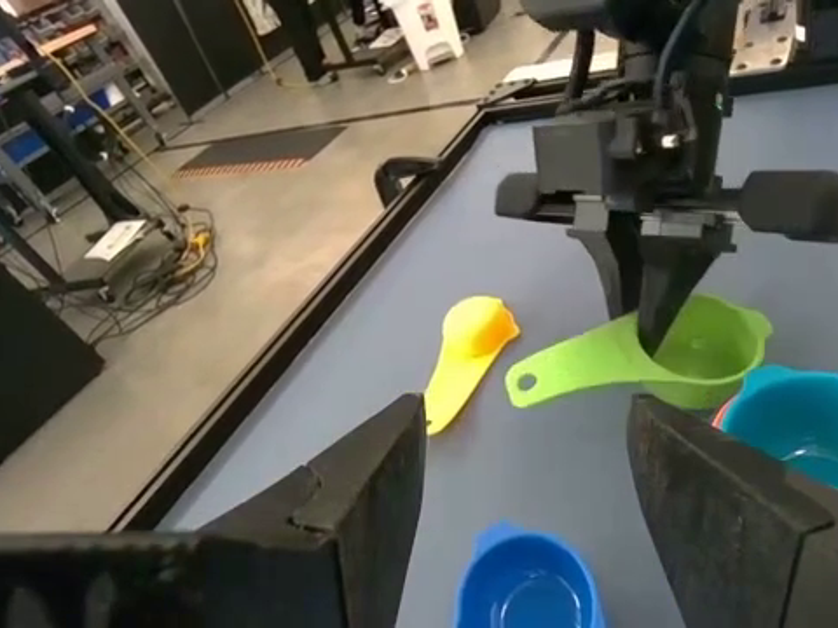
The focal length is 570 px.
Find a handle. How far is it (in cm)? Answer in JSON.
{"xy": [496, 539], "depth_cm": 25.2}
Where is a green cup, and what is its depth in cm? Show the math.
Pixel: (713, 346)
Edges: (538, 352), (763, 352)
Size in the image = 763 - 538 = 225 px
Physical size ≈ 11.4 cm
Distance = focal length · physical size / size in the image = 570 · 11.4 / 225 = 28.9 cm
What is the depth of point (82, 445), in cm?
202.6
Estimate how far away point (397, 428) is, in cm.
8.8
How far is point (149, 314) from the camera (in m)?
2.644
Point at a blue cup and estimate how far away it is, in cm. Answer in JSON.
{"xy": [823, 419], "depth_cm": 22.9}
